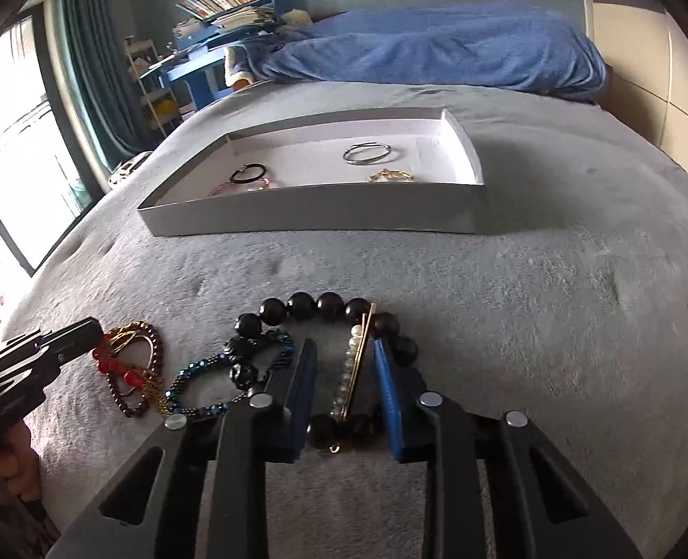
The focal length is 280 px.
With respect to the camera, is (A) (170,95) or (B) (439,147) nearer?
(B) (439,147)

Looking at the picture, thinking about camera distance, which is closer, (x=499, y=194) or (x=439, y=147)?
(x=499, y=194)

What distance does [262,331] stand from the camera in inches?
5.47

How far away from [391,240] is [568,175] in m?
0.23

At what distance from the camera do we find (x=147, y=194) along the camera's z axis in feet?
1.09

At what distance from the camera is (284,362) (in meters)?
0.12

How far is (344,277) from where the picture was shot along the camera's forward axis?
16.2 centimetres

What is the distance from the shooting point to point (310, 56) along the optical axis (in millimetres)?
763

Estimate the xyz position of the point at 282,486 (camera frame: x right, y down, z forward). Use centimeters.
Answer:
(-2.4, 8.3, 8.8)

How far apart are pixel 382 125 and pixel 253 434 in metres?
0.33

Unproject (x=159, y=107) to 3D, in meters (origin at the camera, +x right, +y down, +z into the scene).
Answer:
(-1.404, -1.312, 1.498)

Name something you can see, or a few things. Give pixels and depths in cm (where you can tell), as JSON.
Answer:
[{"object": "rigid black bead bracelet", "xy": [328, 306]}, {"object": "tray", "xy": [310, 211], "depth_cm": 18.3}]

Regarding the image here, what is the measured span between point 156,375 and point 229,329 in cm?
5.6

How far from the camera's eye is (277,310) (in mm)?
140

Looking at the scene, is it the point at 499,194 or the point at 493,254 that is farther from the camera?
the point at 499,194

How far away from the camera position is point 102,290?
19.7cm

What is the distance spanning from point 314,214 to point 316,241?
0.02 meters

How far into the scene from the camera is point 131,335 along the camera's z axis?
153 mm
